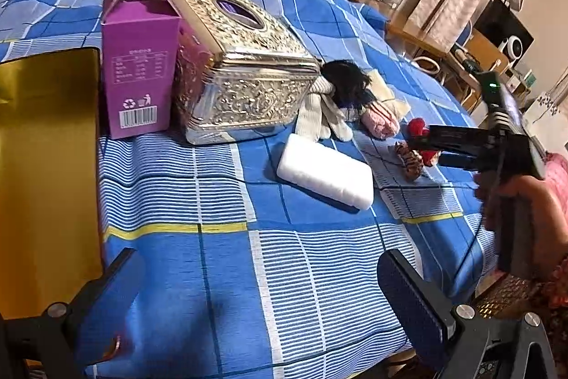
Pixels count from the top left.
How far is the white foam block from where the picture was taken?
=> 10 in
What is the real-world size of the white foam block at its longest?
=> 4 in
